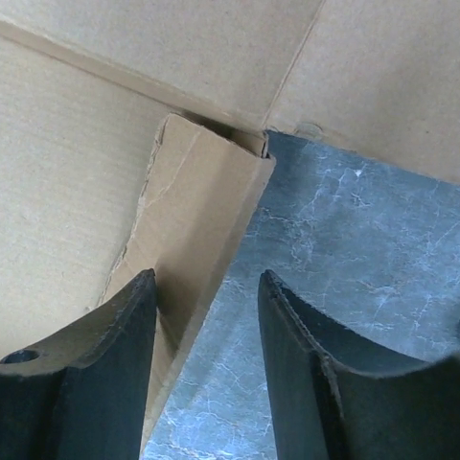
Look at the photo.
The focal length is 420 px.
<question>left/right distance from the fingertips to the cardboard at (336, 90)
Report lengths in centimetres. No need to be exact.</question>
<answer>3 centimetres right</answer>
<question>left/right distance from the fingertips to the box at (3, 192)
Report lengths in centimetres. No need to be exact.</question>
<answer>9 centimetres left</answer>
<question>How far forward along the tool axis does the box at (3, 192) sit relative to the gripper's fingertips? Report lengths in centimetres. No need to be exact.</question>
<answer>4 centimetres</answer>
<question>How far from the camera would you say the cardboard at (336, 90) is? Report lengths in centimetres. No need to be exact.</question>
<answer>11 centimetres</answer>
